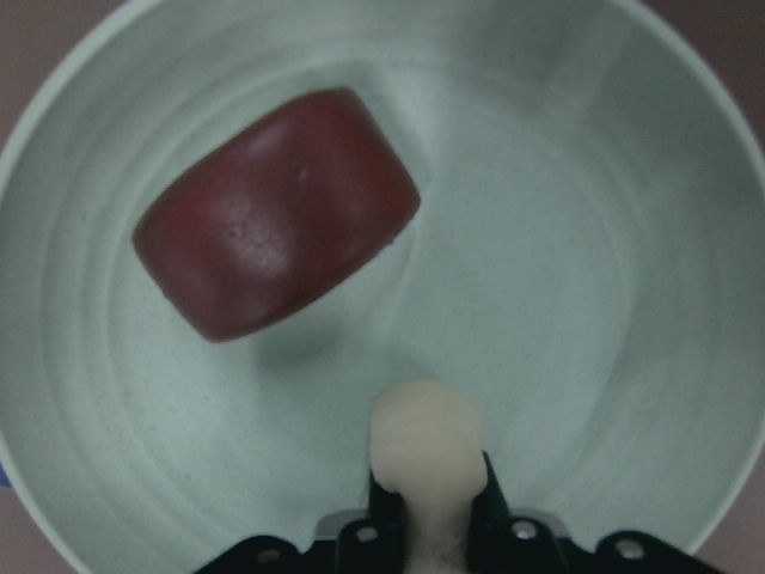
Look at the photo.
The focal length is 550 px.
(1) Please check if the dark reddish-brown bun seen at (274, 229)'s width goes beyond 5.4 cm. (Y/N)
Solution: N
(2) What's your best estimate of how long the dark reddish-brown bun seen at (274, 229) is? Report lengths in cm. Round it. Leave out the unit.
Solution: 6
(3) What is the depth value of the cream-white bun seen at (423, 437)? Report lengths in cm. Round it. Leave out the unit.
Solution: 14
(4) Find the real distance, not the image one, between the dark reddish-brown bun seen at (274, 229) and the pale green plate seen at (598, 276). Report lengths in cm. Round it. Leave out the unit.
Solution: 9
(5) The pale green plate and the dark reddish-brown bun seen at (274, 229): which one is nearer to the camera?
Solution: dark reddish-brown bun
